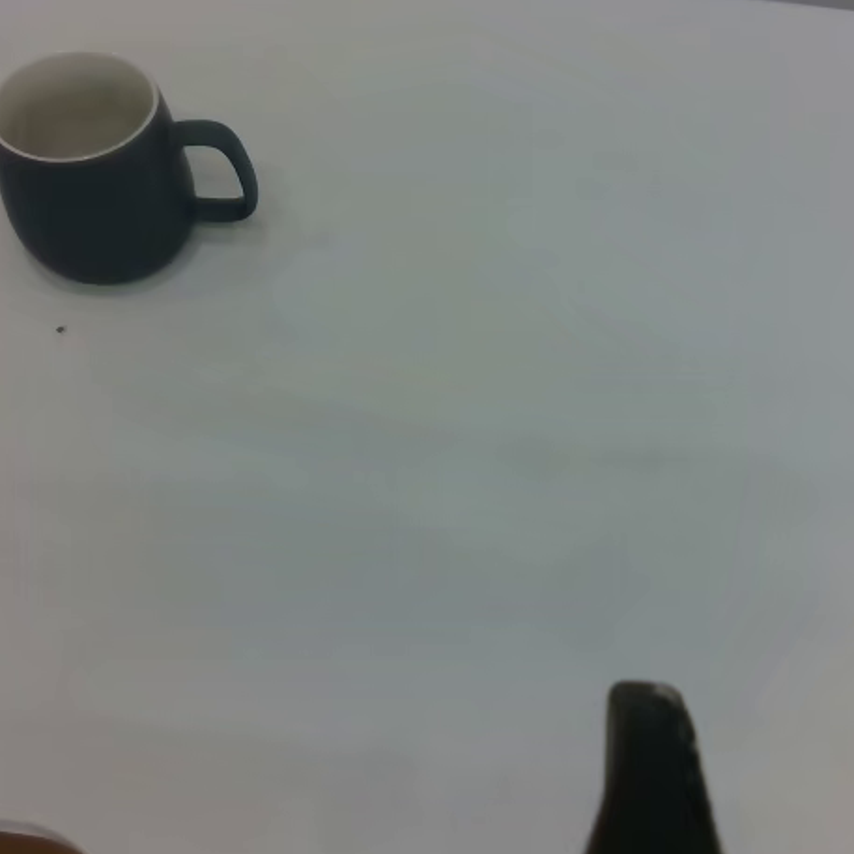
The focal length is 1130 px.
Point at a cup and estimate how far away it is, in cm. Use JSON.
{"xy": [99, 169], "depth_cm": 53.8}
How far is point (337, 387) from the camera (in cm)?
57.9
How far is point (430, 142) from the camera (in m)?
0.672
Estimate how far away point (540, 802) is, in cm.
47.3
